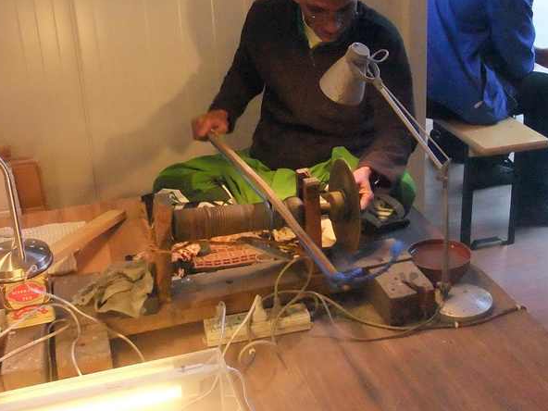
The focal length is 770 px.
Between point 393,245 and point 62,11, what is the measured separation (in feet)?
4.16

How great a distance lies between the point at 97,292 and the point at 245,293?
0.29 metres

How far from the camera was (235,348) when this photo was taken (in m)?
1.52

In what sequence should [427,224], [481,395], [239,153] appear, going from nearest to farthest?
[481,395] → [427,224] → [239,153]

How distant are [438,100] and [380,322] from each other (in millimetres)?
1578

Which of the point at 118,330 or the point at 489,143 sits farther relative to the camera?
the point at 489,143

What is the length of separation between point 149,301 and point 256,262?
0.88 ft

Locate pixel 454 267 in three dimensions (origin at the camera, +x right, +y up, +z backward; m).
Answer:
(0.39, -0.13, -1.63)

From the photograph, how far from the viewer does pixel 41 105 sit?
2440 mm

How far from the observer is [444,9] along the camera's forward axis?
291cm

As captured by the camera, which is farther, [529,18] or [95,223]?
[529,18]

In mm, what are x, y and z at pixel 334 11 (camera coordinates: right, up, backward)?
(147, 471, -1858)

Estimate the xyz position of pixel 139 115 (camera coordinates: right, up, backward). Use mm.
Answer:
(-431, 291, -2529)

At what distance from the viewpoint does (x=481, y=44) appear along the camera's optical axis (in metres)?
2.93

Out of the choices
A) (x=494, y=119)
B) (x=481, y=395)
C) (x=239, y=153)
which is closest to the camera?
(x=481, y=395)

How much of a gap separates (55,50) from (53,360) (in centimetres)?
120

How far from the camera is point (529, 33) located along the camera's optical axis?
2926 mm

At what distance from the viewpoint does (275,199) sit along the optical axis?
1.54 m

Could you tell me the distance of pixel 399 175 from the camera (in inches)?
76.0

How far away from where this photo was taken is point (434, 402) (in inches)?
51.8

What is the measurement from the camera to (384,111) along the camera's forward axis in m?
2.05

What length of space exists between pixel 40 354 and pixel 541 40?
5316 millimetres

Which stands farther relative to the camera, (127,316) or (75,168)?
(75,168)
